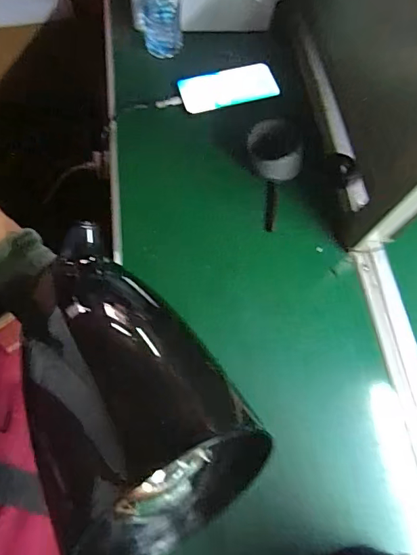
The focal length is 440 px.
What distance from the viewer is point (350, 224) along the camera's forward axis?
0.63 m

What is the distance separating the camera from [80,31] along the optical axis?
98.9cm

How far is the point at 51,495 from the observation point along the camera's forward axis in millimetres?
261

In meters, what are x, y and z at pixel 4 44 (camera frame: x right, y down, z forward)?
(-0.509, -0.587, 0.973)

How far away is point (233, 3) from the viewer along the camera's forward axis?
2.253 ft

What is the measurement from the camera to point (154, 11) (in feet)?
2.10

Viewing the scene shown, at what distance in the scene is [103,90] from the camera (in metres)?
1.09

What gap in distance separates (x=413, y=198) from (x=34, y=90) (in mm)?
1017

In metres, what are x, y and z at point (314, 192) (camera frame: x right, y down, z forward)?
(0.159, -0.142, 0.681)

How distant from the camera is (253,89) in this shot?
685mm

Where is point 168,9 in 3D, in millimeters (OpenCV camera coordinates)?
(-64, -426, 624)

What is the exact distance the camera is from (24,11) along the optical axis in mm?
933

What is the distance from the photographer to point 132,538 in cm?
30.3
